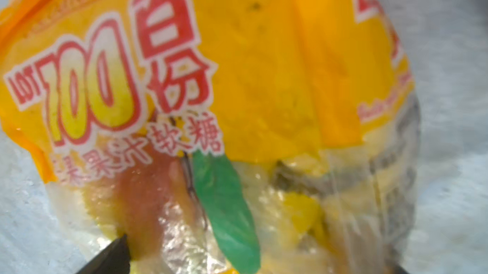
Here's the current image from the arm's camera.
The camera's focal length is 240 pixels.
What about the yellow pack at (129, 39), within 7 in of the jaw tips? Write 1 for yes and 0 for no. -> 1
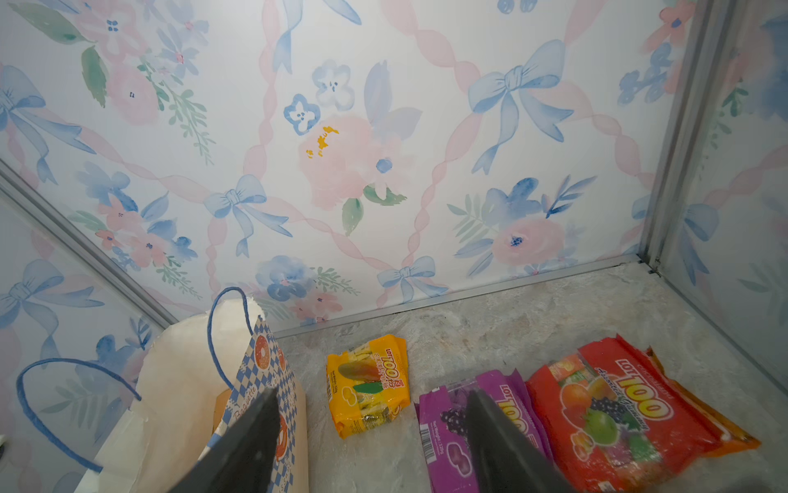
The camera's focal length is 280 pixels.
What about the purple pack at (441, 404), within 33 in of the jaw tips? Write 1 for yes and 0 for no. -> 1
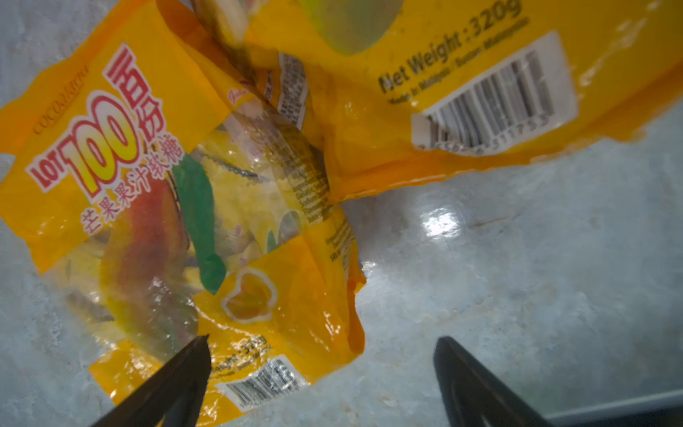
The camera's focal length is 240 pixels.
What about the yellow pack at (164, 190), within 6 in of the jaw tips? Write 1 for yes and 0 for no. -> 1
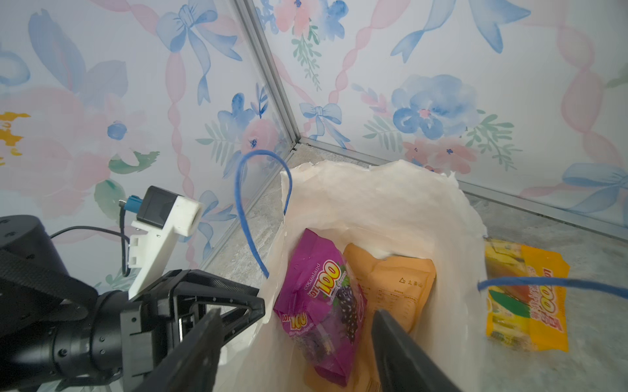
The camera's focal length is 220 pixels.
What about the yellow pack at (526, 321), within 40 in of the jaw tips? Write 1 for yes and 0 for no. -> 1
